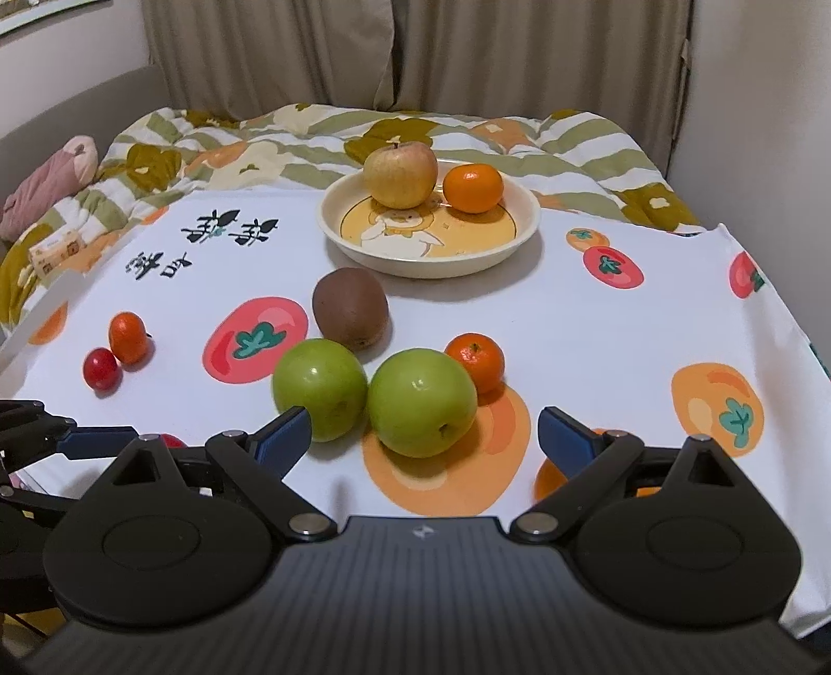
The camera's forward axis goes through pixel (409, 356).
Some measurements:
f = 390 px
so where's the kiwi relative to the camera? x, y, z please, in centimetres, axes x right, y down, z forward. (-4.3, -0.6, 23.6)
Give three numbers, x, y, z, in centimetres: the position of the yellow apple relative to the camera, with axes x right, y down, z forward. (-1.8, -13.0, 33.4)
pos of the small mandarin relative to cam, x right, y down, z forward, in centimetres (3.0, 2.3, 21.0)
